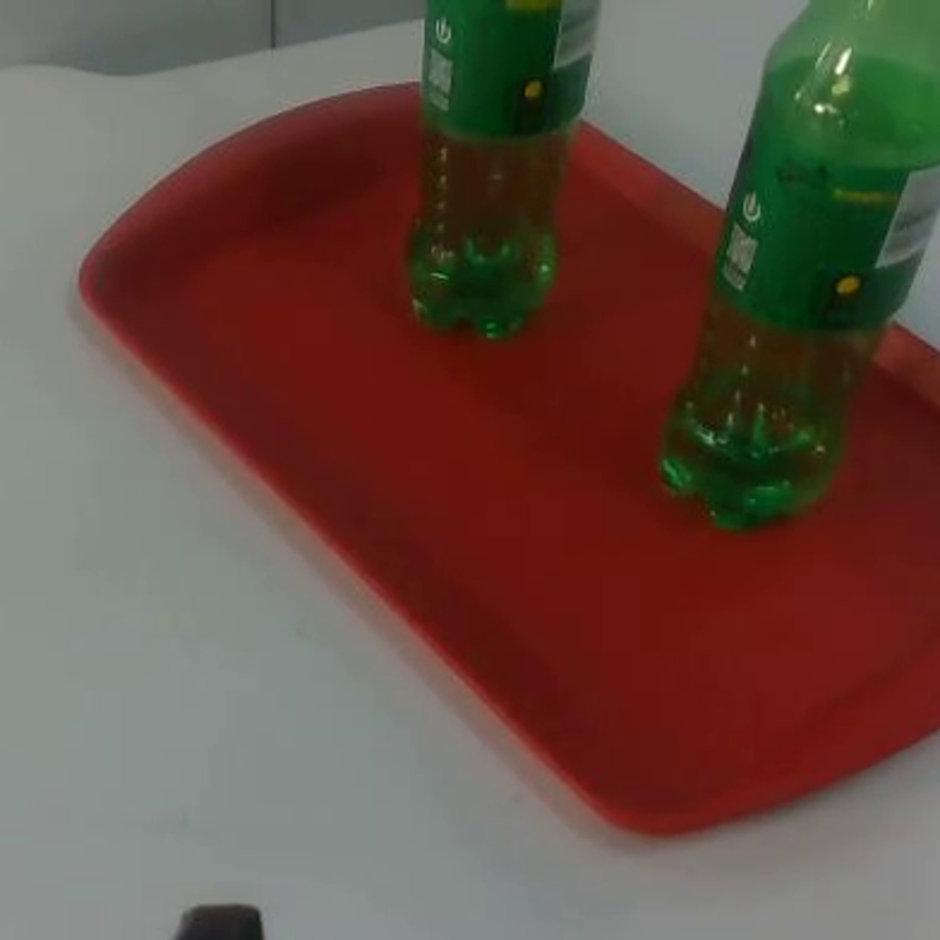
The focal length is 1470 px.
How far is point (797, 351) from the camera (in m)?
0.482
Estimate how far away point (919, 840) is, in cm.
45.6
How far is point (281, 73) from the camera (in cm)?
74.3
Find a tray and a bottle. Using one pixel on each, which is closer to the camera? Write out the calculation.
Tray: pixel (703, 677), depth ≈ 49.5 cm
Bottle: pixel (866, 109), depth ≈ 41.8 cm
Depths: 41.8 < 49.5
Closer: bottle
